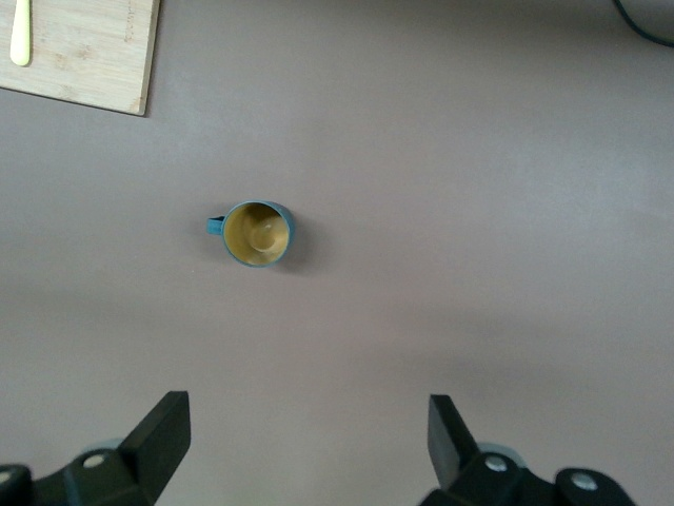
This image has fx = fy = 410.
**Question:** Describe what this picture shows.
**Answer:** A blue mug with a yellowish inside sits on a plain grey surface, with part of a wooden board at the top left, a dark cable at the top right and black gripper fingers at the bottom.

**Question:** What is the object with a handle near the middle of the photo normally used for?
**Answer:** Holding drinks

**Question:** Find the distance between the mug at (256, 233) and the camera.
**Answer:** Roughly 58.3 cm.

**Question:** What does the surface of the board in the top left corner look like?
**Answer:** It is pale wood with faint brownish marks.

